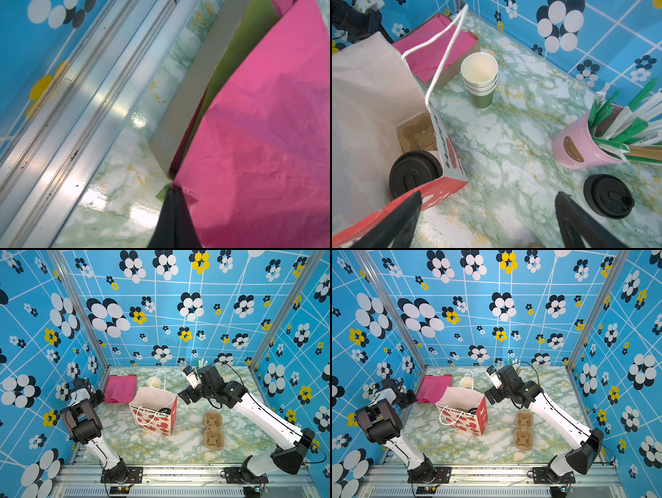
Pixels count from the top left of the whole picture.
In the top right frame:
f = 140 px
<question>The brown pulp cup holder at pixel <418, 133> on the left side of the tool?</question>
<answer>yes</answer>
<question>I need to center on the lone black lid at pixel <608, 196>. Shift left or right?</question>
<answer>right</answer>
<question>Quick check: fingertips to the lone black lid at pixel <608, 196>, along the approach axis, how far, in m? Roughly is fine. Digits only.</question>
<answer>0.15</answer>
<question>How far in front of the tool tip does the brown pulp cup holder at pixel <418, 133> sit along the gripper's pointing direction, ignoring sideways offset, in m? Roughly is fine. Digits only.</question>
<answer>0.28</answer>
